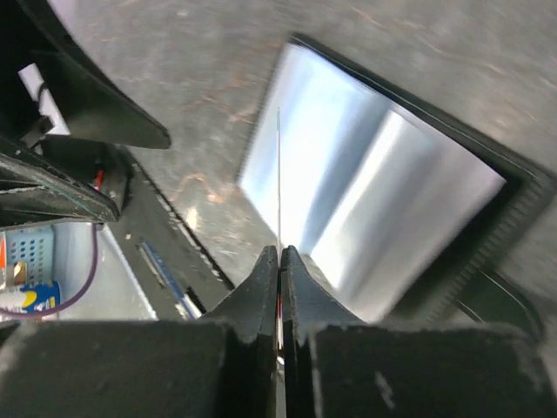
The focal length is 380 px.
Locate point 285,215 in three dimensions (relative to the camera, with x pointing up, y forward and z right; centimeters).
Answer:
(-0.4, 21.3, 0.4)

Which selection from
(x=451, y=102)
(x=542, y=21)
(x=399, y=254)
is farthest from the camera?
(x=399, y=254)

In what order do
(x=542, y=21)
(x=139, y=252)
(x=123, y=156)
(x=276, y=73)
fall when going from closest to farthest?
(x=542, y=21) < (x=276, y=73) < (x=139, y=252) < (x=123, y=156)

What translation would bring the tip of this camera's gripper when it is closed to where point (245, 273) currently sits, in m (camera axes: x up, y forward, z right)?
(-0.029, 0.122, -0.024)

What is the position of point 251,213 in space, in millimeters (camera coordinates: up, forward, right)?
(-3, 263, -18)

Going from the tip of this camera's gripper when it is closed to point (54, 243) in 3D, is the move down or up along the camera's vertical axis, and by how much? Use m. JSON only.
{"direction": "down", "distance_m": 0.054}

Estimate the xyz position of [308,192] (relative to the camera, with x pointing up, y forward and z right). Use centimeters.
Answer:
(0.8, 19.7, 1.6)

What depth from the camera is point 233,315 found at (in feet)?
0.262

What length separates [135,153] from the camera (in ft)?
1.383

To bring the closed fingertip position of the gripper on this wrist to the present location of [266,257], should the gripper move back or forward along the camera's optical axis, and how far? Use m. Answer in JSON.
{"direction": "back", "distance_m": 0.022}

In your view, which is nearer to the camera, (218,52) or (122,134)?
(122,134)

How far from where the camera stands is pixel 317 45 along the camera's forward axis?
207 mm

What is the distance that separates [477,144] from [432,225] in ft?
0.123

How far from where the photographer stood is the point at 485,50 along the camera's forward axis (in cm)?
14.2

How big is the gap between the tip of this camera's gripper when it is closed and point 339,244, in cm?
5.1

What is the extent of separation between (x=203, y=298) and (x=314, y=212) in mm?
167

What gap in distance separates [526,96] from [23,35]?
0.255 m

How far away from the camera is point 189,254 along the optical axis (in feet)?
1.107

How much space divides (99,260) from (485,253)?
52.3 cm

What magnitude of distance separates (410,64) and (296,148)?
2.71 inches

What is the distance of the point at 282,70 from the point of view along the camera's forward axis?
21.3 cm

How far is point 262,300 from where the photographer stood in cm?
9.1

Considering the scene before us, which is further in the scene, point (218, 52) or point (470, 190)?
point (218, 52)

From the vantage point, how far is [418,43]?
16.3 centimetres

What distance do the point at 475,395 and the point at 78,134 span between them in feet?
0.911

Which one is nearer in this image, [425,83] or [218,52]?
[425,83]

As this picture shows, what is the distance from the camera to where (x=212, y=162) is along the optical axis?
0.297 meters
